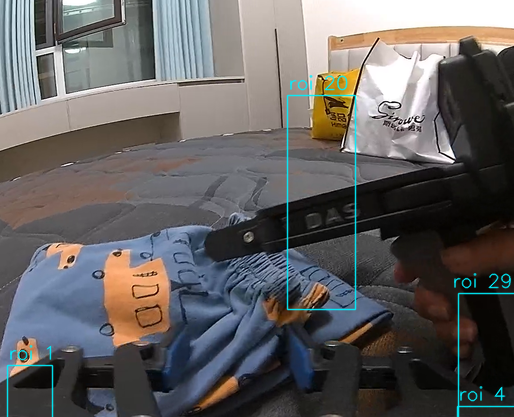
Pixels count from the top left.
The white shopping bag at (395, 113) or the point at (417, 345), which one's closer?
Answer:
the point at (417, 345)
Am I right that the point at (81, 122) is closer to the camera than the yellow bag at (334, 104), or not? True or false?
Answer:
false
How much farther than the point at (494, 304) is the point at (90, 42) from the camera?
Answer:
196.7 centimetres
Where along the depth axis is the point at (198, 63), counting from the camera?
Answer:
225.1 centimetres
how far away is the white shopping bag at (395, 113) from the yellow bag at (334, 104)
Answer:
28.3 centimetres
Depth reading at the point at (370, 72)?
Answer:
81.6 centimetres
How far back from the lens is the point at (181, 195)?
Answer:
53.8 centimetres
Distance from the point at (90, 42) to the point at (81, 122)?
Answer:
105.3 centimetres
